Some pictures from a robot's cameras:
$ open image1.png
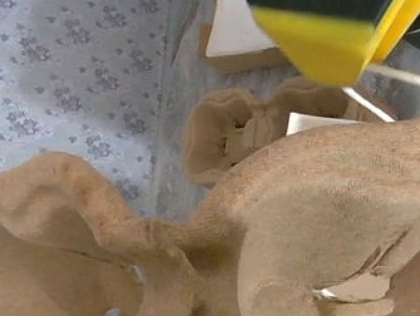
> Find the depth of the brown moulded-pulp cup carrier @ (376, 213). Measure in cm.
10.2 centimeters.
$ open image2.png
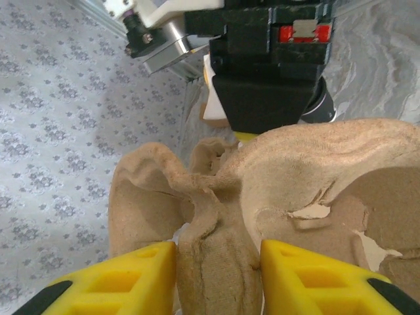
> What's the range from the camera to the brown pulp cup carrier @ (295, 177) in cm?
10.2 centimeters.
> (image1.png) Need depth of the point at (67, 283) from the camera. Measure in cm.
13.4 centimeters.
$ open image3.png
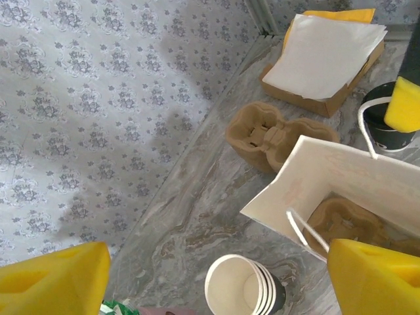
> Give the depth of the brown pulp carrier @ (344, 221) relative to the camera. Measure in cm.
44.2 centimeters.
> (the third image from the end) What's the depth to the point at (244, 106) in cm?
53.7 centimeters.
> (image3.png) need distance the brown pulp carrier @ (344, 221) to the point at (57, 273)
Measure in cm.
46.7 centimeters.
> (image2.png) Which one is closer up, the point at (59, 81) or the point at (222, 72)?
The point at (222, 72).
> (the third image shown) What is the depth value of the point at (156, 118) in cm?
70.0 centimeters.
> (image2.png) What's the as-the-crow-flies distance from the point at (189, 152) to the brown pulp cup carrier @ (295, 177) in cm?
72.5 centimeters.
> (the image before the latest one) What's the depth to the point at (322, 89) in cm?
44.5 centimeters.
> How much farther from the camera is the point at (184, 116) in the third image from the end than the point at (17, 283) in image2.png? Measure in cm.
28.3 centimeters.
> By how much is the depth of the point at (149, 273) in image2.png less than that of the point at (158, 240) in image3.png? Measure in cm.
60.7 centimeters.
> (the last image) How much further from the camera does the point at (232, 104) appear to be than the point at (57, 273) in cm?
69.3 centimeters.
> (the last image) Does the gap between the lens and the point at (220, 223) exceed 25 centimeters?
Yes.
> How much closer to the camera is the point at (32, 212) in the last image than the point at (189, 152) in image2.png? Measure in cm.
26.0 centimeters.
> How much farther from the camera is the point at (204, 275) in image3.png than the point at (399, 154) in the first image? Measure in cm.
46.0 centimeters.
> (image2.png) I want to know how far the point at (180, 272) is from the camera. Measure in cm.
8.7 centimeters.
